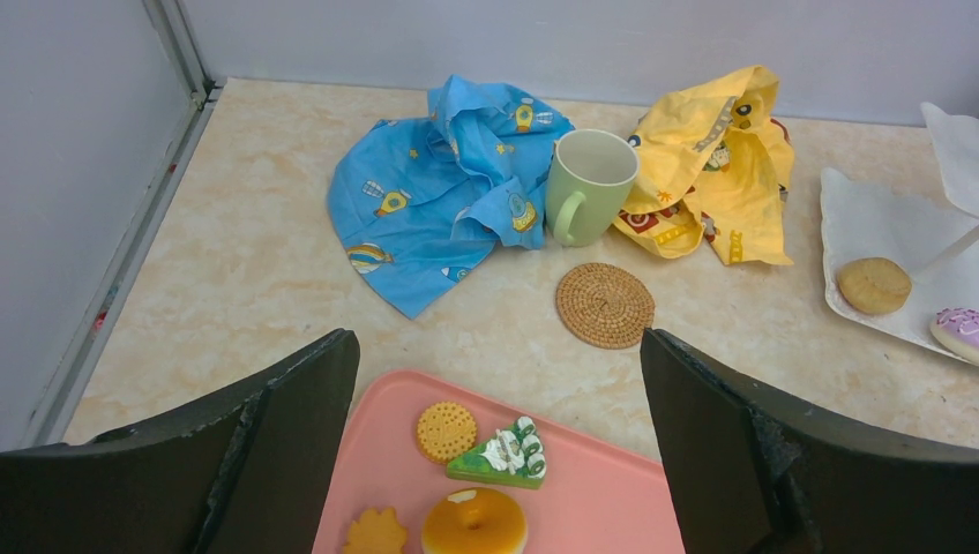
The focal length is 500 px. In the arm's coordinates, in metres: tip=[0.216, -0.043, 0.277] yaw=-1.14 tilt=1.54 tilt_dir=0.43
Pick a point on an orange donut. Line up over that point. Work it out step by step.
Orange donut: at (473, 522)
Spot straight below the gripper: (459, 518)
Offset right in the image ≈ 0.009 m
Offset up in the image ≈ -0.002 m
Image right, in the arm's axes = (cos(yaw), sin(yaw)) = (cos(-1.14), sin(-1.14)) = (0.418, -0.909)
Image up, in the arm's axes = (-sin(yaw), cos(yaw)) = (0.909, 0.418)
Move = offset right × image right + offset up × image up = 0.009 × (0.418, -0.909) + (-0.002) × (0.909, 0.418) = (0.002, -0.009) m
Goal = tip + move = (0.216, -0.043) + (0.002, -0.009) = (0.218, -0.052) m
Distance to move = √(0.002² + (-0.009)²) = 0.009 m
Lined up already (within 0.02 m)? 0.009 < 0.02, so yes
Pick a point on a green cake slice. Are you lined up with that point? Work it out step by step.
Green cake slice: at (505, 461)
Spot straight below the gripper: (459, 518)
Offset right in the image ≈ 0.030 m
Offset up in the image ≈ 0.039 m
Image right, in the arm's axes = (cos(yaw), sin(yaw)) = (cos(-1.14), sin(-1.14)) = (0.418, -0.909)
Image up, in the arm's axes = (-sin(yaw), cos(yaw)) = (0.909, 0.418)
Move = offset right × image right + offset up × image up = 0.030 × (0.418, -0.909) + 0.039 × (0.909, 0.418) = (0.048, -0.011) m
Goal = tip + move = (0.216, -0.043) + (0.048, -0.011) = (0.264, -0.054) m
Distance to move = √(0.048² + (-0.011)²) = 0.049 m
Lined up (within 0.02 m)? 0.049 ≥ 0.02, so no
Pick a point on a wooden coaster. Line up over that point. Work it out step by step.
Wooden coaster: at (606, 305)
Spot straight below the gripper: (459, 518)
Offset right in the image ≈ 0.135 m
Offset up in the image ≈ 0.205 m
Image right, in the arm's axes = (cos(yaw), sin(yaw)) = (cos(-1.14), sin(-1.14)) = (0.418, -0.909)
Image up, in the arm's axes = (-sin(yaw), cos(yaw)) = (0.909, 0.418)
Move = offset right × image right + offset up × image up = 0.135 × (0.418, -0.909) + 0.205 × (0.909, 0.418) = (0.243, -0.037) m
Goal = tip + move = (0.216, -0.043) + (0.243, -0.037) = (0.459, -0.080) m
Distance to move = √(0.243² + (-0.037)²) = 0.246 m
Lined up already (within 0.02 m)? 0.246 ≥ 0.02, so no
